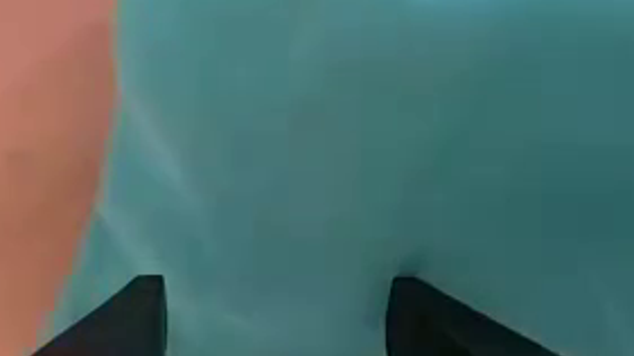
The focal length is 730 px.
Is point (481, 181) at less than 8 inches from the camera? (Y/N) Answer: Y
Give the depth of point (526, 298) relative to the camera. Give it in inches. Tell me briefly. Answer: About 4 inches.
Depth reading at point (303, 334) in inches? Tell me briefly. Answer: Depth: 5 inches.
